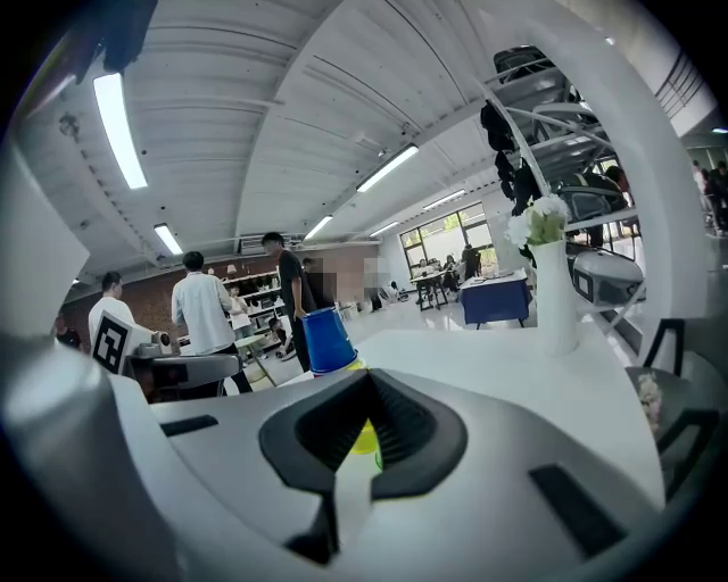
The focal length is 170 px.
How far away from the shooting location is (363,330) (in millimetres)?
3654

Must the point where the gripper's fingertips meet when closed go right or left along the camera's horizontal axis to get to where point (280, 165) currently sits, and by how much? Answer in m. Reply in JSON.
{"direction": "left", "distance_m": 1.262}

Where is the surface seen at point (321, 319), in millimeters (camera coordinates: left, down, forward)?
(65, 44, 221)

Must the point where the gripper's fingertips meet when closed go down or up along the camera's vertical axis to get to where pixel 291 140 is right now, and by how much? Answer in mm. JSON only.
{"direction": "up", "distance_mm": 1839}

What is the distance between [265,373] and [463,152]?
4.786 m

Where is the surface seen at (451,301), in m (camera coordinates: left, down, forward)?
(-1.913, 0.357, 3.861)

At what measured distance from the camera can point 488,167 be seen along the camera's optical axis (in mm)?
2860

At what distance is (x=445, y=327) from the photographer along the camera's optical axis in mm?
2566

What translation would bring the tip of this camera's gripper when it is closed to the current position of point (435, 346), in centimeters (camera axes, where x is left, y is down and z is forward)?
(-21.1, 13.5, 40.2)

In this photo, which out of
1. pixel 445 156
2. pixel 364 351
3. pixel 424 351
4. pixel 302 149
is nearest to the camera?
pixel 424 351

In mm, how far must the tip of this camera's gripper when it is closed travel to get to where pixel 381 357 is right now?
472

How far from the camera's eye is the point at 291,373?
231.7 cm

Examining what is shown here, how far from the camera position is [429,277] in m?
3.682

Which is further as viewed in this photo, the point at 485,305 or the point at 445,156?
the point at 445,156

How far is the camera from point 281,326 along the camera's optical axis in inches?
139.05

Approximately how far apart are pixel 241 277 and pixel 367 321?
339.5cm

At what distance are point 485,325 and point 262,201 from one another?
4.134 meters

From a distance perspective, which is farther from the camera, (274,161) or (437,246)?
(437,246)

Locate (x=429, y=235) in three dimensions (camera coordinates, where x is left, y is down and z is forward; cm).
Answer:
(-185.7, -161.4, 515.3)

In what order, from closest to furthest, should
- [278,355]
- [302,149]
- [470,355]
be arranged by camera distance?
[470,355]
[302,149]
[278,355]

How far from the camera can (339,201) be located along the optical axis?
343.1 cm

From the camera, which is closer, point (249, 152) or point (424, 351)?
point (424, 351)

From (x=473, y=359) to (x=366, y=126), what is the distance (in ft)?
8.568

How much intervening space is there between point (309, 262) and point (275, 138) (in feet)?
5.773

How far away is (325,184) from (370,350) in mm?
3158

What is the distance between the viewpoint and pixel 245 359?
3.021 metres

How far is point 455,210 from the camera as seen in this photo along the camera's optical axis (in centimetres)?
470.6
